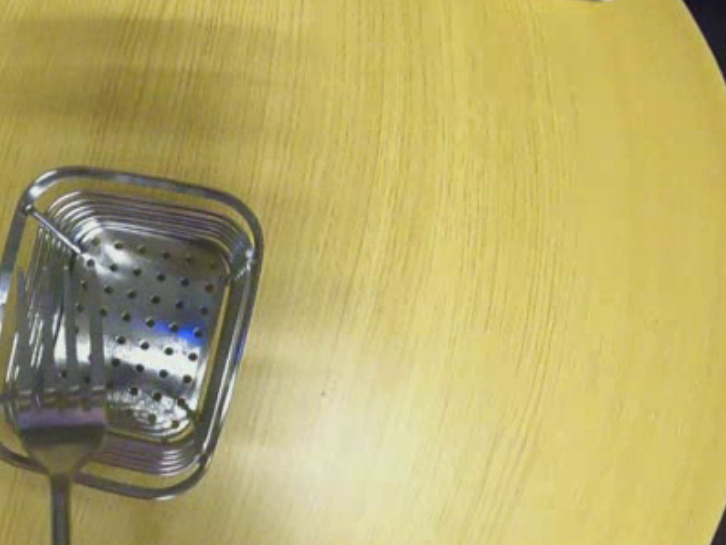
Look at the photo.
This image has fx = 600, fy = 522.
The distance from the camera to the point at (434, 57) minus the distance to the point at (253, 447) comes out to 7 cm.
Measured from the camera, the point at (498, 374) is 32 cm away.
In camera coordinates, the point at (565, 401) has a depth of 34 cm.
The vector from the point at (253, 447) to the point at (498, 374) has a length of 14 cm.
Comparing how far the point at (64, 110) and the point at (505, 458) are from the camera, the farther is the point at (505, 458).
The estimated depth of the point at (130, 134) from the camera is 28 cm.
